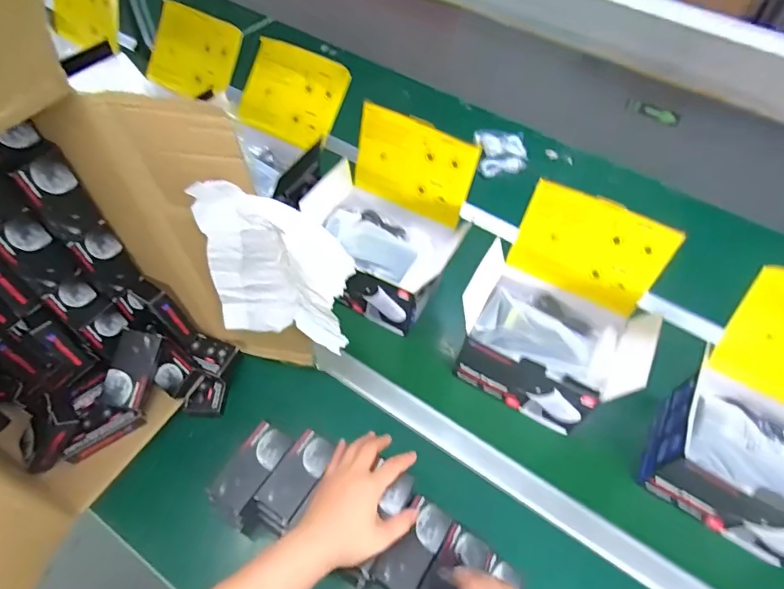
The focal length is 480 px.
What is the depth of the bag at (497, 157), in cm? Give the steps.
Opposite edges: (473, 141), (523, 141)
Real size ≈ 11.5 cm
Size in pixels = 523 − 473 = 50 px
Distance = focal length × real size / size in pixels = 480 × 11.5 / 50 = 110.4 cm
